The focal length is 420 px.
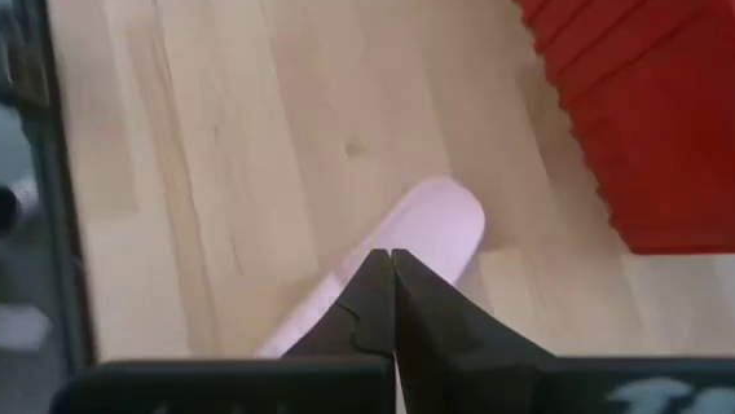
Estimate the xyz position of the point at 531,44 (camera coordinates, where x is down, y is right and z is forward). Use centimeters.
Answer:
(-17.1, 17.2, 44.1)

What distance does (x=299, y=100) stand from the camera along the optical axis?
15.67 inches

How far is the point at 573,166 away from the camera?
16.66 inches

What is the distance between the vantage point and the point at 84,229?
0.36 m

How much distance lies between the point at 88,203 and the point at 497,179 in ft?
1.22

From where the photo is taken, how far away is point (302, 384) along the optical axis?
34mm

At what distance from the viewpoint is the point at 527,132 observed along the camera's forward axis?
0.42 m

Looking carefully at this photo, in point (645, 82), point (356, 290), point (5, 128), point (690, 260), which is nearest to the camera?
point (356, 290)

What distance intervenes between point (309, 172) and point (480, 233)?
0.16 meters

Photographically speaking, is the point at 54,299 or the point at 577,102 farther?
the point at 577,102

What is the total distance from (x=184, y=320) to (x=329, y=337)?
1.104 feet

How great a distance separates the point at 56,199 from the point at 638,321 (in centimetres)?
53.7

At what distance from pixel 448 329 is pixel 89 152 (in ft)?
1.32

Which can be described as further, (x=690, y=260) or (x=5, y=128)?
(x=690, y=260)

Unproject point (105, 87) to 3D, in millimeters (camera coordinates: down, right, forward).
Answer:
(-110, -241, 377)

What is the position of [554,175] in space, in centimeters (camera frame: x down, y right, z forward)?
(-3.2, 18.5, 41.9)

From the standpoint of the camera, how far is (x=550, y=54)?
423 millimetres

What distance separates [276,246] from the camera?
14.65 inches

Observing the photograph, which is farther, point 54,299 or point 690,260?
point 690,260

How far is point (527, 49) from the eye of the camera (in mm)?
439

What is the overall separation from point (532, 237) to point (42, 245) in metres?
0.44

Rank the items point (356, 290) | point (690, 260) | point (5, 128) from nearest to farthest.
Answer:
point (356, 290) → point (5, 128) → point (690, 260)

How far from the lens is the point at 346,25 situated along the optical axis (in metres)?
0.42
